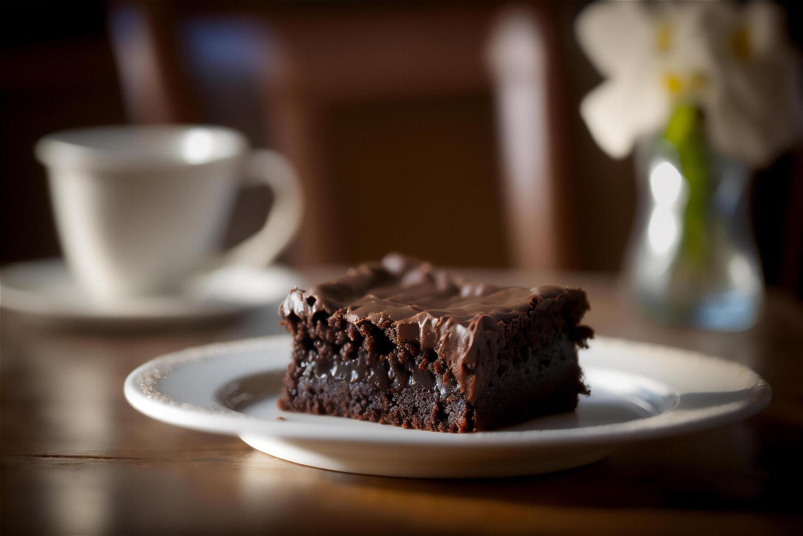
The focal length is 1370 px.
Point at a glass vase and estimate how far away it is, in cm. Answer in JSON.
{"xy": [693, 241], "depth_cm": 52.8}
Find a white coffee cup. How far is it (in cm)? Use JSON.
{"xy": [160, 202], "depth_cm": 55.1}
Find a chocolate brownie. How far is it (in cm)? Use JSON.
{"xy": [433, 348], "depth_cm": 37.1}
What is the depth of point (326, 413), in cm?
39.7
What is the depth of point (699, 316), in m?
0.526
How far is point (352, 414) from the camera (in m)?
0.392
